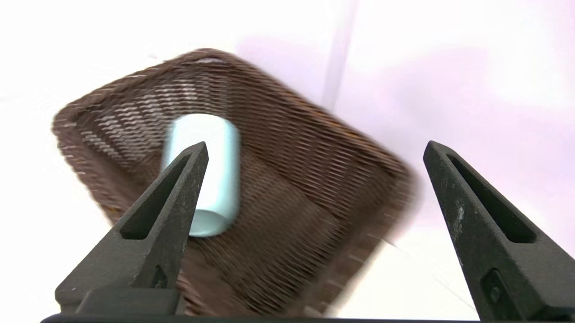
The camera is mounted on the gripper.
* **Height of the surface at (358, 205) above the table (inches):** 1.8
